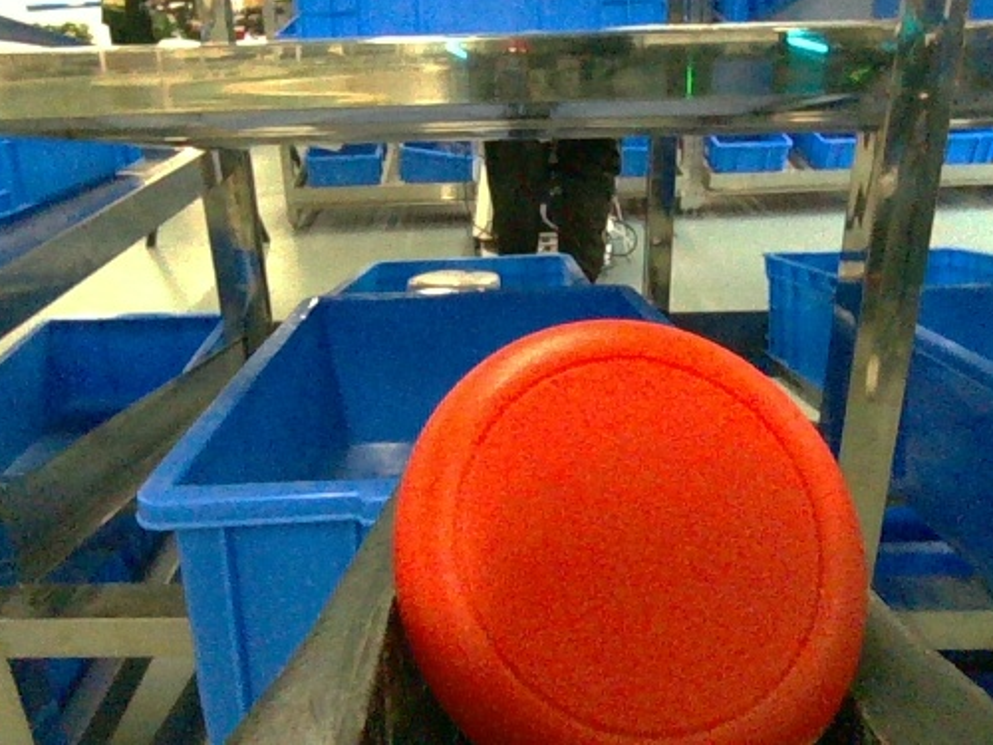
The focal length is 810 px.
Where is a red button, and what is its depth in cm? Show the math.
Location: (632, 533)
Endpoints: (394, 531), (858, 531)
Span in the image = 858 - 394 = 464 px
Real span ≈ 3.8 cm
Depth = focal length * real span / span in the image = 810 * 3.8 / 464 = 6.6 cm
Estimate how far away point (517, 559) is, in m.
0.06
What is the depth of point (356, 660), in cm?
6.1
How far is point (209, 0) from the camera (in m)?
1.11
